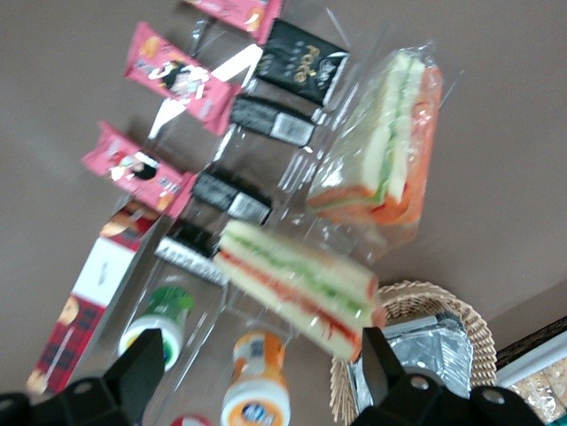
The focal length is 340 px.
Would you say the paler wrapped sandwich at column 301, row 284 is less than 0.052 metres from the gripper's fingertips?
Nope
